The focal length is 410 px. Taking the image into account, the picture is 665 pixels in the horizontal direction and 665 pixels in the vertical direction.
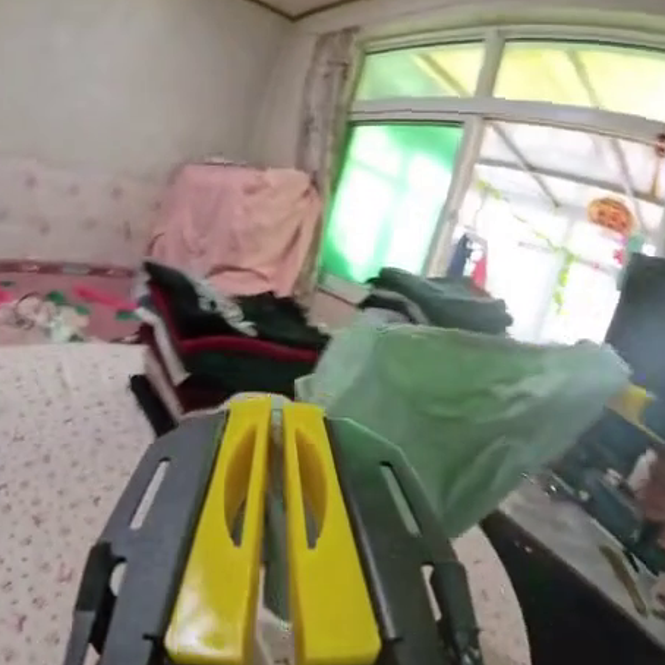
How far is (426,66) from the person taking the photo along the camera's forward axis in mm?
2312

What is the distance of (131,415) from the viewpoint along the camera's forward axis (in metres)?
0.801

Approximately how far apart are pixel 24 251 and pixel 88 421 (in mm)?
2101

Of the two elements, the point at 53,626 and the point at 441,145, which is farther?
the point at 441,145

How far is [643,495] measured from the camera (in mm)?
958

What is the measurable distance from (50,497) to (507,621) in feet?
2.583

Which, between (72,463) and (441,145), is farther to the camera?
(441,145)

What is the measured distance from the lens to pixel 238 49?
274.3 cm

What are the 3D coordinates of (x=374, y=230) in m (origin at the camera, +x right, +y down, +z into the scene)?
(0.263, -0.631, 2.545)

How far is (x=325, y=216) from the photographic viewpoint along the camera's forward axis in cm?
251.1

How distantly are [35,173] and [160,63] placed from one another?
1.118 meters

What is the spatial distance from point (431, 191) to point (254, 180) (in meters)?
0.976

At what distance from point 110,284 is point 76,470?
1.818m

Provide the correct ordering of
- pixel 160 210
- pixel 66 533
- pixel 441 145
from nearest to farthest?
pixel 66 533 → pixel 441 145 → pixel 160 210

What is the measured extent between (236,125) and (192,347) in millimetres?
2873

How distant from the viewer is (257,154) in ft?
10.002

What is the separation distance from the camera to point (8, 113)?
1.791m

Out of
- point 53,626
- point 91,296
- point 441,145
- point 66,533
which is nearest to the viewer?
point 53,626

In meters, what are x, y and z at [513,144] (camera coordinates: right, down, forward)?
(0.982, -1.032, 2.049)

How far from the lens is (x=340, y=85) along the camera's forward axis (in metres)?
2.485

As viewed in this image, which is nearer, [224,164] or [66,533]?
[66,533]

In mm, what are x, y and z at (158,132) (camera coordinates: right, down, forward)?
(-1138, -1425, 2551)

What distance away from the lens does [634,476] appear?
1004 mm
